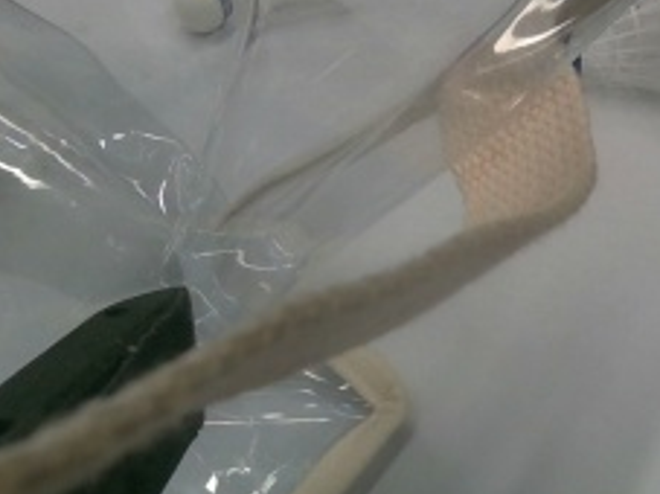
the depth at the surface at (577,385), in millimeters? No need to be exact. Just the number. 177
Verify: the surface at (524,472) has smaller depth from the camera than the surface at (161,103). Yes
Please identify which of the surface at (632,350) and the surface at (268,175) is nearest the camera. surface at (632,350)
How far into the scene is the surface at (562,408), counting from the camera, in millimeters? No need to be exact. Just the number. 171
